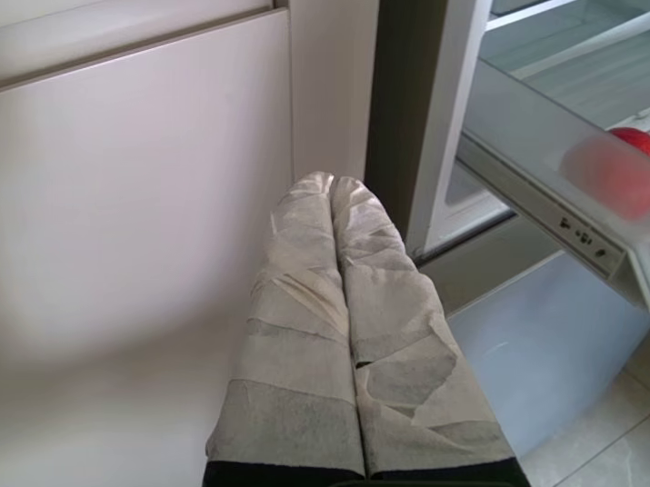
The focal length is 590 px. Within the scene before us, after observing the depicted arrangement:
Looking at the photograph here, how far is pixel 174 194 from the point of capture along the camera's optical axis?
1.269 ft

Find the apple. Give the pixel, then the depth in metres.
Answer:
(640, 145), 0.505 metres

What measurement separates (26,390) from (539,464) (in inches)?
42.88

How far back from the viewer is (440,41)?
0.411 metres

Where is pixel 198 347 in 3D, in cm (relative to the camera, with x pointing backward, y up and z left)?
(-51.6, -9.0, 11.2)

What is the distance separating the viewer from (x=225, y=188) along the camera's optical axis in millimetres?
410

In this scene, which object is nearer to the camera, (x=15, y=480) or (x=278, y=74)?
(x=278, y=74)

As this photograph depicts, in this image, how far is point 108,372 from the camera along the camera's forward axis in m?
0.469

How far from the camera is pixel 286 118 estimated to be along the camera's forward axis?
0.400 m

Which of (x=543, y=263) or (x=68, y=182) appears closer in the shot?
(x=68, y=182)

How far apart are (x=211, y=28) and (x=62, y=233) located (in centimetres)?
15.3

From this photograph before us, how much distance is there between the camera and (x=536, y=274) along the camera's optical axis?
599mm

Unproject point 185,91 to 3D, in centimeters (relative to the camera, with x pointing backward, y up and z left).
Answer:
(-34.0, 8.8, 8.2)

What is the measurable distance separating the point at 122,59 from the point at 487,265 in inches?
15.66

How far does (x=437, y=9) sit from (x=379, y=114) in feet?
0.348

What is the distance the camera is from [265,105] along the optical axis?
381mm

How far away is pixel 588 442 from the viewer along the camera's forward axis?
1286 millimetres
